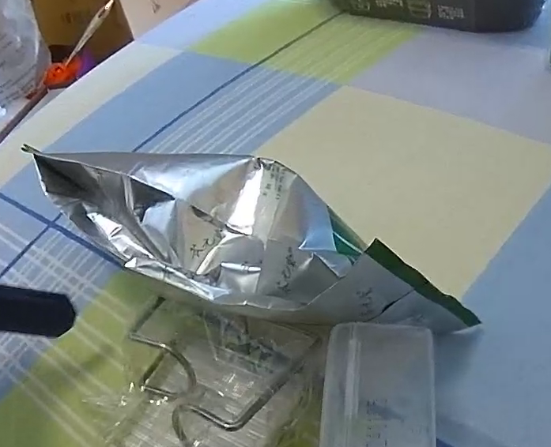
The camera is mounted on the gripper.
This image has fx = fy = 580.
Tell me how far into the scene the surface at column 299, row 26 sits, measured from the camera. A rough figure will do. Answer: 43 cm
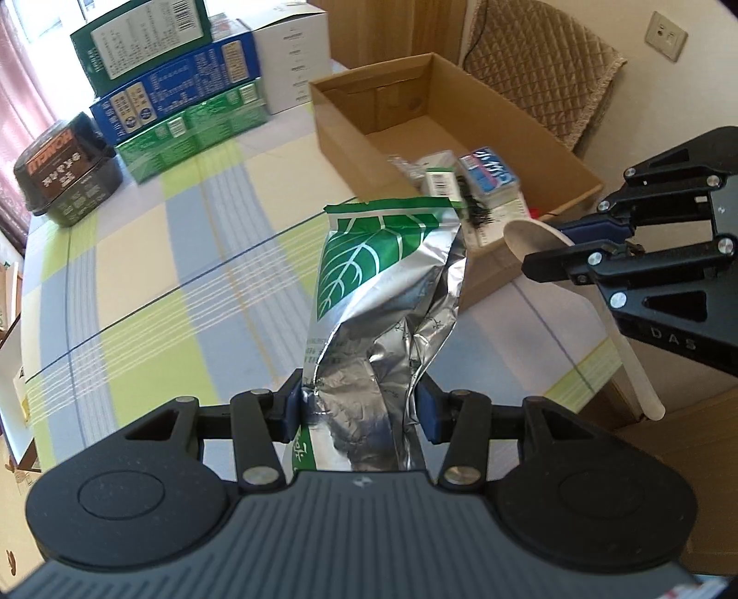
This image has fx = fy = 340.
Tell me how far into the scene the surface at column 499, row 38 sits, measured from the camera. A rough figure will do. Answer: 63 cm
